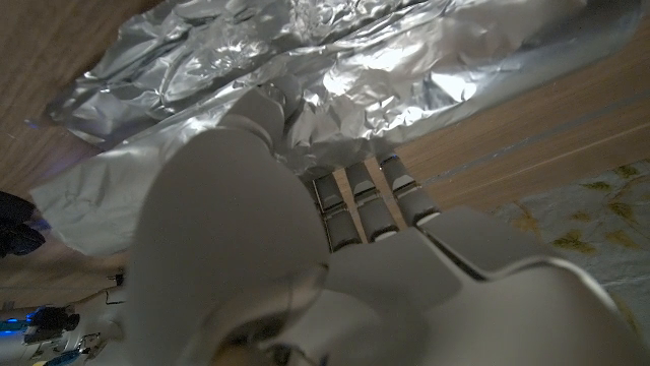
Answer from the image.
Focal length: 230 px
Determine whether the spot at (67, 265) or the spot at (575, 223) is closer to the camera.
spot at (67, 265)
Is the spot at (559, 199) nearer to the camera than the spot at (580, 96), or the other way round?
spot at (580, 96)
Checking: how far is the spot at (57, 95) from my camera right now in cm?
13.0
Tell me how far into the scene the spot at (563, 236) sits, measured from the camera. Report lengths in cm.
40.2
Estimate how far from the lens the spot at (460, 198) is. Report lengths in cm.
41.2
How far would I have to move to get from the spot at (580, 96) to the spot at (460, 198) in a straight line in cm?
21.1
Distance between the spot at (67, 265) and the spot at (575, 223) please
Report lengths in cm.
84.5
